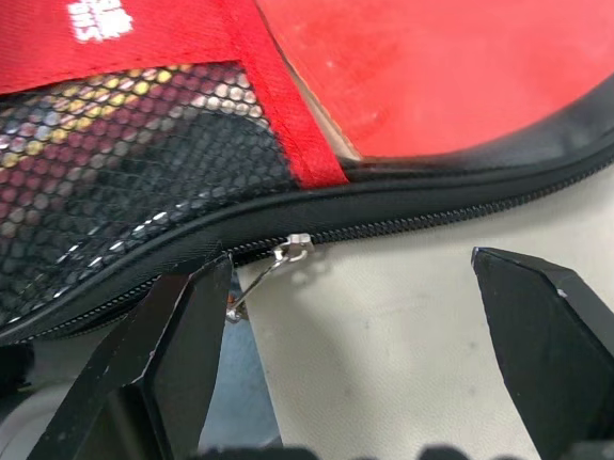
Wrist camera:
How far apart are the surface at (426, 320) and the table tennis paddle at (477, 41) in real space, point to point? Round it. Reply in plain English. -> The table tennis paddle at (477, 41) lies at a distance from the surface at (426, 320) of about 9 cm.
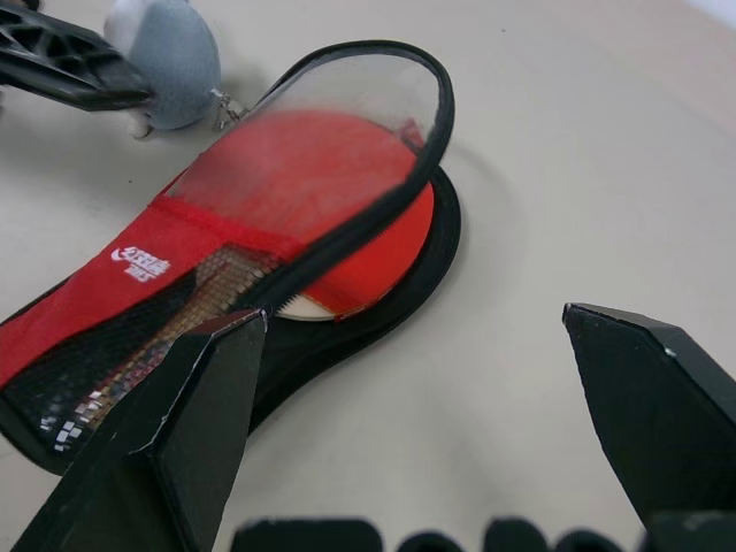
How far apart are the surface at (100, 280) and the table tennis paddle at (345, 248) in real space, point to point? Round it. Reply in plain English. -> The table tennis paddle at (345, 248) lies at a distance from the surface at (100, 280) of about 10 cm.
